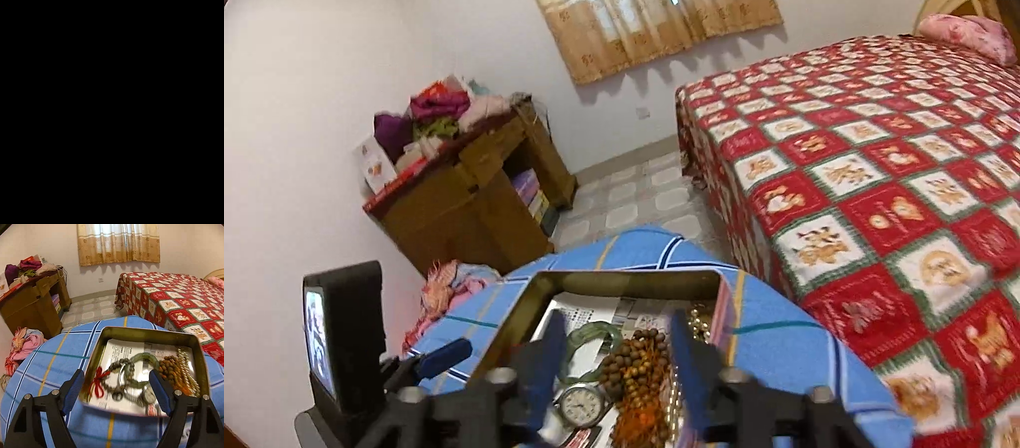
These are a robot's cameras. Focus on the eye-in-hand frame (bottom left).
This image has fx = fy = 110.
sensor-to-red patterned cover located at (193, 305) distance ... 36.9 cm
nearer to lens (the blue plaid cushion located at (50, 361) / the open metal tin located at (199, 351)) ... the open metal tin
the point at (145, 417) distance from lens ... 12.4 cm
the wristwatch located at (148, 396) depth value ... 13.6 cm
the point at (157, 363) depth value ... 17.3 cm
